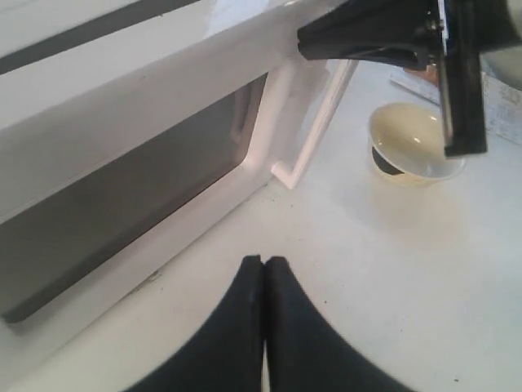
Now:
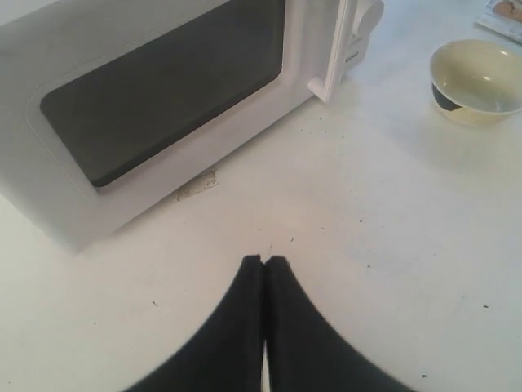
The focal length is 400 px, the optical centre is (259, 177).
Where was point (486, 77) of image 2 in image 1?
[416, 139]
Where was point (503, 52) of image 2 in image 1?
[430, 116]
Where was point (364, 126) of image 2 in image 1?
[311, 192]
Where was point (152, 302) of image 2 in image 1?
out of view
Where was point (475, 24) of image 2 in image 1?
[391, 81]
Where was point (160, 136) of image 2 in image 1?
[101, 245]
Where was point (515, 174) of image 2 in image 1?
[454, 235]
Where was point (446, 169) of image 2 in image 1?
[395, 234]
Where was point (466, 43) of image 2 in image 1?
[397, 107]
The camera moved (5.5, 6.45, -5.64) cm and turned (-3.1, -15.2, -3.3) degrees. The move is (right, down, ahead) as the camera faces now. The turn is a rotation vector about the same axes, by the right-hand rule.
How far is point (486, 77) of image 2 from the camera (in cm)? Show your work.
Same point in image 1: (416, 139)
Lens distortion: small
Corrected for the turn = (416, 139) rotated by (3.1, 15.2, 3.3) degrees = (561, 123)
Shift in x = 561 − 486 = 75 px
Pixels from centre = 561 − 259 = 302 px
Depth = (focal length × move right − pixels from centre × move ahead) / shift = (400 × 5.5 − 302 × (-5.64)) / 75 = (2200 − (-1703.28)) / 75 = 3903.28 / 75 = 52.0 cm
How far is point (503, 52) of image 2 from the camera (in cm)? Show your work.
Same point in image 1: (430, 116)
Lens distortion: small
Corrected for the turn = (430, 116) rotated by (3.1, 15.2, 3.3) degrees = (583, 96)
Shift in x = 583 − 503 = 80 px
Pixels from centre = 583 − 259 = 324 px
Depth = (focal length × move right − pixels from centre × move ahead) / shift = (400 × 5.5 − 324 × (-5.64)) / 80 = (2200 − (-1827.36)) / 80 = 4027.36 / 80 = 50.3 cm
